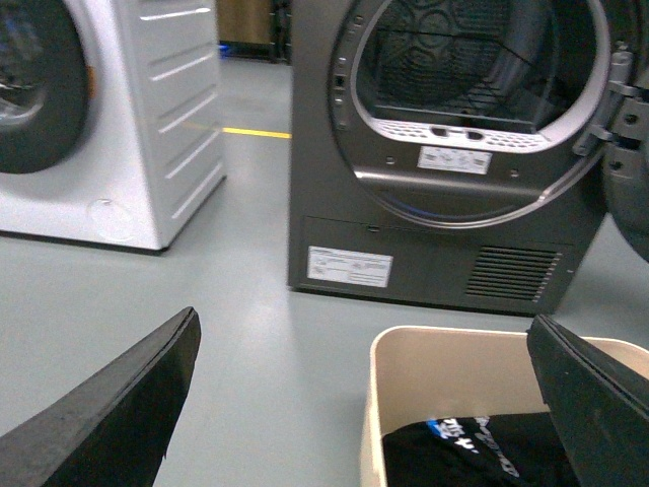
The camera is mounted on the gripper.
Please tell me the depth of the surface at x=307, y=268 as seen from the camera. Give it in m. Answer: 0.915 m
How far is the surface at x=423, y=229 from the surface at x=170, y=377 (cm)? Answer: 77.6 cm
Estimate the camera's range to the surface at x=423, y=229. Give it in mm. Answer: 821 mm
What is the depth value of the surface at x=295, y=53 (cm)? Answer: 68.0 cm
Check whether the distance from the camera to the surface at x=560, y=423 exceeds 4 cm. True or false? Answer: true
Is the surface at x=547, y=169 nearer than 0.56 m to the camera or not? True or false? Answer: false
